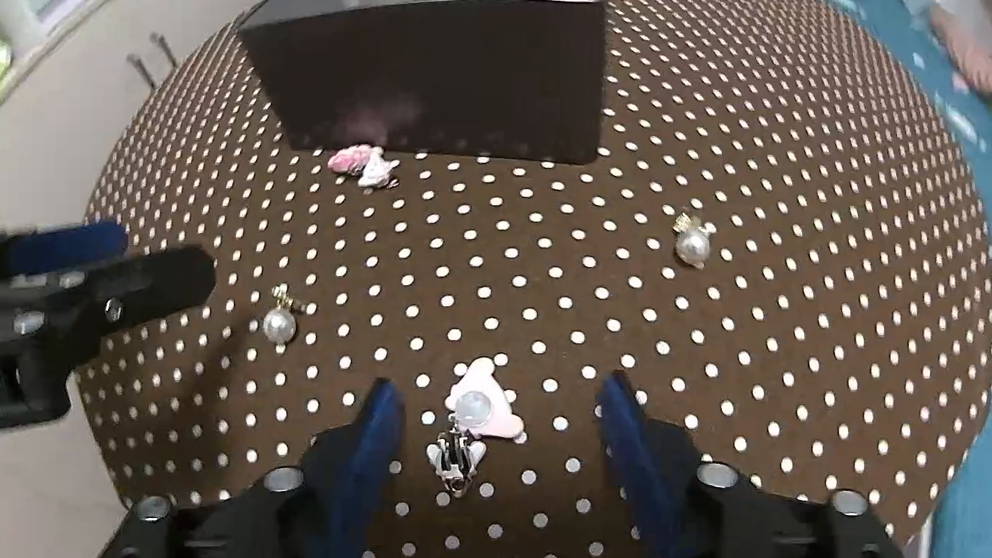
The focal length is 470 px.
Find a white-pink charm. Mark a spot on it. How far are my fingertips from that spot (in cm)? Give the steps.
Where the fingertips would meet: at (499, 405), depth ≈ 12.9 cm
White-pink charm: at (480, 409), depth ≈ 12.3 cm
Ahead = object depth - fingertip depth = 12.3 - 12.9 = -0.6 cm
Right of the fingertips ≈ -0.5 cm
Down from the fingertips ≈ 0.0 cm
Distance = √(ahead² + right² + down²) = √((-0.6)² + (-0.5)² + 0.0²) = 0.8 cm
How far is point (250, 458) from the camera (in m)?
0.126
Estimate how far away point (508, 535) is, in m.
0.109
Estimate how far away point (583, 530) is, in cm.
10.7
